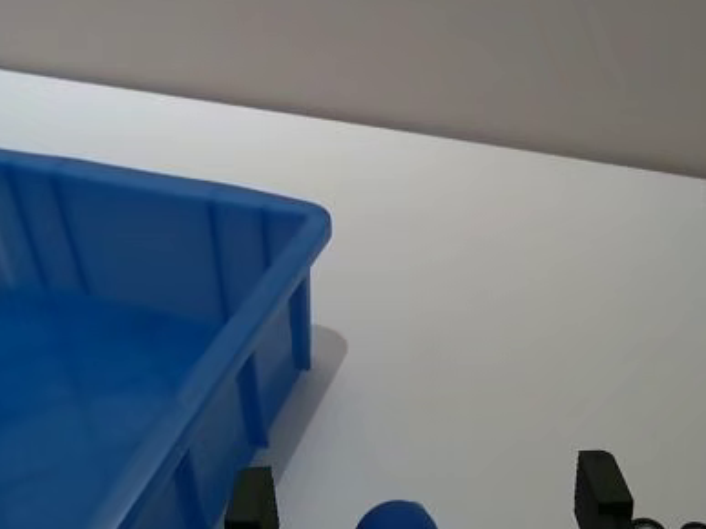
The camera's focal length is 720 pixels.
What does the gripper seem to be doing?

Possibly picking up or moving an object

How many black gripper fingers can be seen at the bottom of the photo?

There are two black gripper fingers.

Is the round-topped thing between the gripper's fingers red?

No, it's blue.

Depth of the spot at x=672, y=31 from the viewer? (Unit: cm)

Approximately 43.9cm.

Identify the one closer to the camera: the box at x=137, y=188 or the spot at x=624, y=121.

The nearer one is the box at x=137, y=188.

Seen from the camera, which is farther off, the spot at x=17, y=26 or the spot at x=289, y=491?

The spot at x=17, y=26 is further away.

